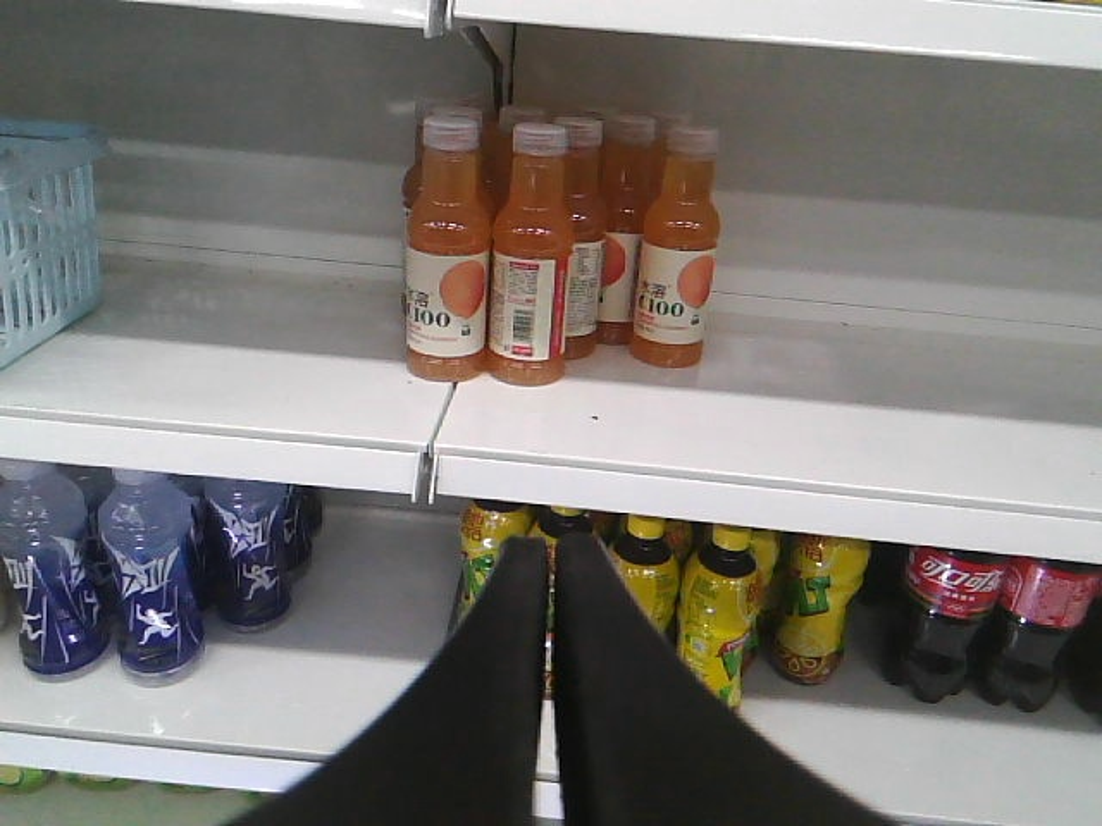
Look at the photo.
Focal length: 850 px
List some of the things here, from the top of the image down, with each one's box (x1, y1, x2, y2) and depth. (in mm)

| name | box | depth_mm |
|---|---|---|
| orange juice bottle | [486, 105, 546, 210] | 650 |
| orange juice bottle | [651, 112, 690, 200] | 730 |
| orange juice bottle | [597, 114, 656, 344] | 727 |
| orange juice bottle | [405, 115, 491, 382] | 636 |
| orange juice bottle | [554, 117, 606, 360] | 678 |
| light blue plastic basket | [0, 119, 107, 368] | 664 |
| orange juice bottle | [487, 122, 573, 385] | 637 |
| orange juice bottle | [630, 126, 720, 368] | 694 |
| blue bottle | [0, 459, 108, 678] | 704 |
| blue bottle | [98, 470, 205, 683] | 706 |
| blue bottle | [205, 478, 291, 632] | 785 |
| yellow bottle | [460, 501, 532, 616] | 746 |
| yellow bottle | [613, 515, 680, 633] | 696 |
| yellow bottle | [678, 525, 759, 707] | 689 |
| yellow bottle | [773, 535, 870, 685] | 763 |
| cola bottle | [885, 546, 1006, 702] | 755 |
| cola bottle | [971, 558, 1099, 712] | 753 |

